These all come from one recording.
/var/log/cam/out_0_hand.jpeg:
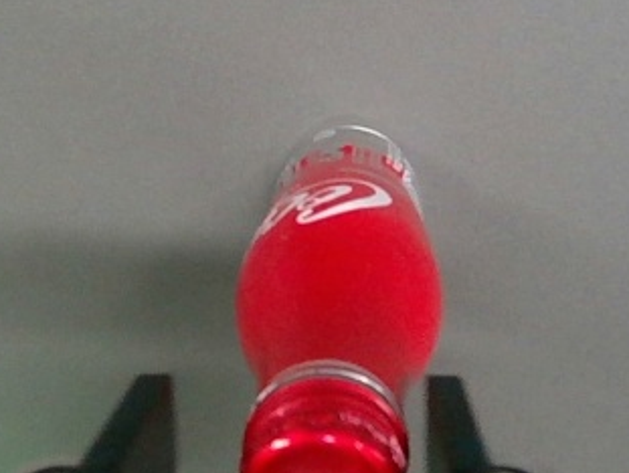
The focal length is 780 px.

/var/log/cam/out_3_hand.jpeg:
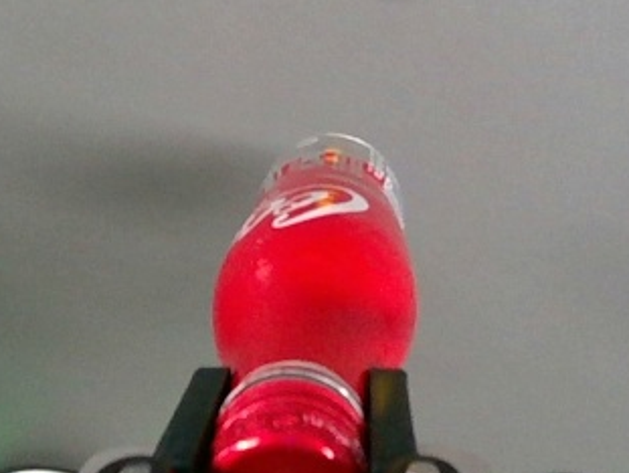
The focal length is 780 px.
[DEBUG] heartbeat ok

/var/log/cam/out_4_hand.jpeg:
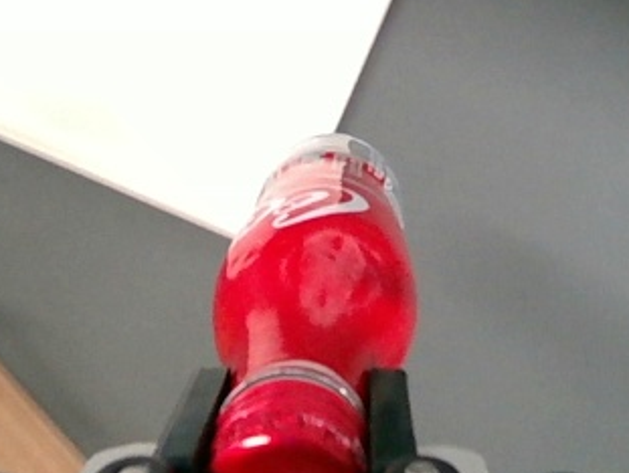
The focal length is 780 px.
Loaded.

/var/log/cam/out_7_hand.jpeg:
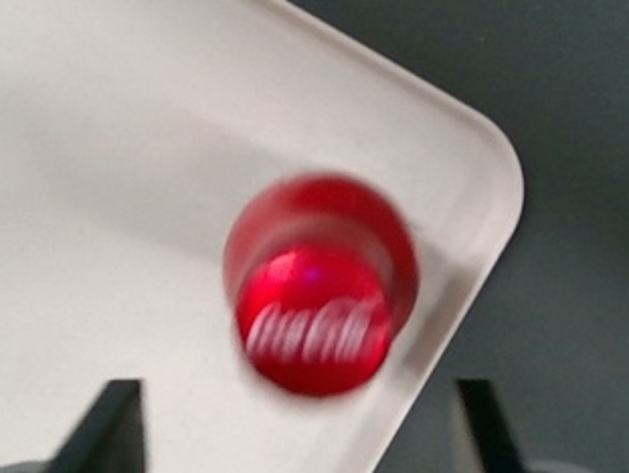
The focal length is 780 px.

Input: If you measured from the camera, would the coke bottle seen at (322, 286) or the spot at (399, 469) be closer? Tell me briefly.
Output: The coke bottle seen at (322, 286) is nearer.
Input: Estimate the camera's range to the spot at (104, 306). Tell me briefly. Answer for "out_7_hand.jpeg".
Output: 31.8 cm from the camera.
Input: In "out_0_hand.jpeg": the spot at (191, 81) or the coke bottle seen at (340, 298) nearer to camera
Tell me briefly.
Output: The coke bottle seen at (340, 298) is closer to the camera.
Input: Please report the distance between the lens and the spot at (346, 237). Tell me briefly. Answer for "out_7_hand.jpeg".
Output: That's 17.0 cm.
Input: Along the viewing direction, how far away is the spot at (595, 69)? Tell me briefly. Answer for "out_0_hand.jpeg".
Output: 28.2 cm.
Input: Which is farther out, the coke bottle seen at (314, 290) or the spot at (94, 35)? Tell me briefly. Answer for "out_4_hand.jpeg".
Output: The spot at (94, 35) is the more distant one.
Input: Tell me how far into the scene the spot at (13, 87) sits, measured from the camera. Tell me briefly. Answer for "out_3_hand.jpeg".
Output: Approximately 50.0 cm.
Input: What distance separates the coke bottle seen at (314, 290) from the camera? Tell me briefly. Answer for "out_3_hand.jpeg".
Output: 15.7 cm, roughly.
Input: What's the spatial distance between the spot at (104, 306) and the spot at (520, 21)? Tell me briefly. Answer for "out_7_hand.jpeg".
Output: My estimate is 20.3 cm.
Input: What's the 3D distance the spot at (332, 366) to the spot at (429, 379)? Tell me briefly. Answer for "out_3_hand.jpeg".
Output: Estimated: 43.9 cm.
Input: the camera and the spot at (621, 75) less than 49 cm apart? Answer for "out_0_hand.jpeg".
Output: Yes.
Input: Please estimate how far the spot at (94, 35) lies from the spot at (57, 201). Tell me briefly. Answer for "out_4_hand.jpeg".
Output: I'd say 11.2 cm.
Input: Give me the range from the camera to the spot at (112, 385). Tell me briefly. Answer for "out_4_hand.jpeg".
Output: 55.0 cm, roughly.
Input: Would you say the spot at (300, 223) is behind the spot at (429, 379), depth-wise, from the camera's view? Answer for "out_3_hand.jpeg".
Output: No.
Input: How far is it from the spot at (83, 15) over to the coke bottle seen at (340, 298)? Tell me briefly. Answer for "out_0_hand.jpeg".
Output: Around 18.1 cm, point to point.
